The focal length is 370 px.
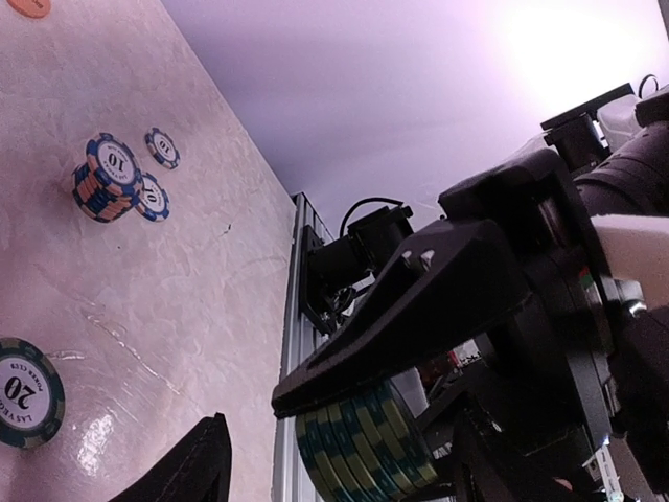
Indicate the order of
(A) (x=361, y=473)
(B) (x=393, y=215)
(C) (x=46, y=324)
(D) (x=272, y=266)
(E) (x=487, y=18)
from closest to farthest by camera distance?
1. (A) (x=361, y=473)
2. (C) (x=46, y=324)
3. (D) (x=272, y=266)
4. (B) (x=393, y=215)
5. (E) (x=487, y=18)

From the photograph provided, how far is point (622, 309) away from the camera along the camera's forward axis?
8.4 centimetres

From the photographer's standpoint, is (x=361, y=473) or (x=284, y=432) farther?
(x=284, y=432)

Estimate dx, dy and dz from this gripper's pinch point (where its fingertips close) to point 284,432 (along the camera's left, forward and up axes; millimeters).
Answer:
(39, 154, -82)

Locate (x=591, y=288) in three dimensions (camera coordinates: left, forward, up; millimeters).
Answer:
(-69, 84, -10)

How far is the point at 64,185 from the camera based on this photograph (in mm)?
159

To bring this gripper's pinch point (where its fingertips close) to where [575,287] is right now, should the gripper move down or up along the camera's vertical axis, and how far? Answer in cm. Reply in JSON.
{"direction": "up", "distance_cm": 4.1}

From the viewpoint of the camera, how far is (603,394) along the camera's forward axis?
85 millimetres

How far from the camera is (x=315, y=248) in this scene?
52.1 centimetres

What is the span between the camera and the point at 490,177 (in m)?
0.099

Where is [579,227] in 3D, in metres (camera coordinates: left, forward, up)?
(-0.065, 0.084, 0.006)

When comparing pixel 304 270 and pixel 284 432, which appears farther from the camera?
pixel 304 270

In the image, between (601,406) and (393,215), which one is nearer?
(601,406)

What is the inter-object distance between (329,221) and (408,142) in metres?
0.206

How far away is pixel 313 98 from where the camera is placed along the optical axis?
1.854ft

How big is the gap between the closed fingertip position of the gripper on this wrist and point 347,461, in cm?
1.3

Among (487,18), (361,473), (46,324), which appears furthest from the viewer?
(487,18)

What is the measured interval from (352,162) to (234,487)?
0.551 metres

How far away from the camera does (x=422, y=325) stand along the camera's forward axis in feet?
0.281

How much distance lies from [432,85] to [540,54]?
0.221 meters

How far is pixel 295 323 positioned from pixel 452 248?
292 millimetres

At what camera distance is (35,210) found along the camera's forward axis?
13.4 centimetres

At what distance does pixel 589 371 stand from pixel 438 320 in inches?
1.97

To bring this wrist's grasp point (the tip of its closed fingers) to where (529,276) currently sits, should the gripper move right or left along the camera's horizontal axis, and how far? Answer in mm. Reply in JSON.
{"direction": "right", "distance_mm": 47}

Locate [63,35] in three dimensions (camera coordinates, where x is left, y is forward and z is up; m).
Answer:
(0.203, 0.188, 0.161)

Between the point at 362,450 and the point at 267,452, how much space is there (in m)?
0.167

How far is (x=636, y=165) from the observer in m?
0.106
